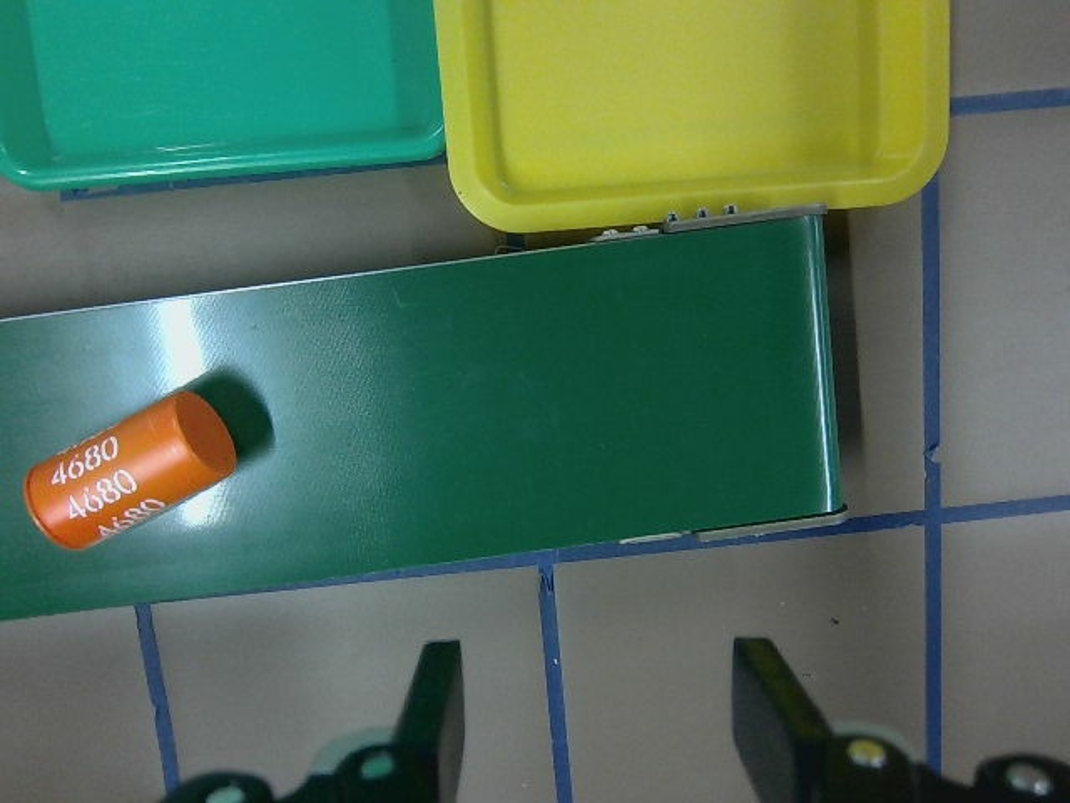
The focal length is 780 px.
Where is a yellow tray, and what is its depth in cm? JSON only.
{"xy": [599, 112], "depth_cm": 43.2}
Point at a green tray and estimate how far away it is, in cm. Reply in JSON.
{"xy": [626, 388], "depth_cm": 38.8}
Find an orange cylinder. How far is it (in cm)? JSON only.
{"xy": [146, 464], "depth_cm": 36.2}
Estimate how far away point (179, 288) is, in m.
0.44
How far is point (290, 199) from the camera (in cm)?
43.6
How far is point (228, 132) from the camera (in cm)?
42.7
